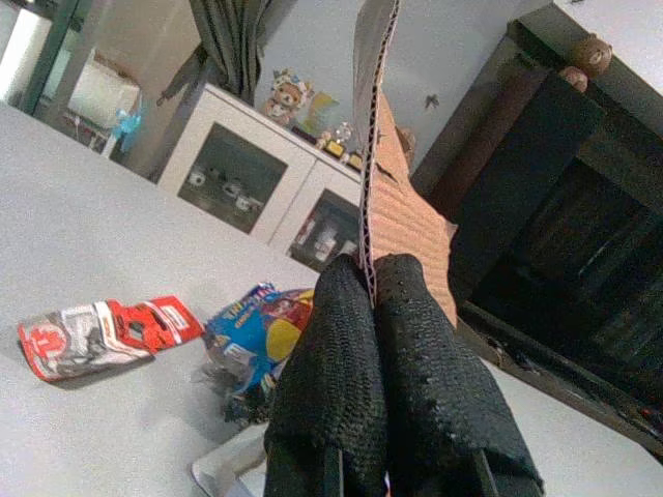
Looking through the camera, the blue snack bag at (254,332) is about 0.35 meters away.
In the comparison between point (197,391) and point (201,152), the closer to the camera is point (197,391).
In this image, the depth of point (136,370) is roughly 0.32 meters.
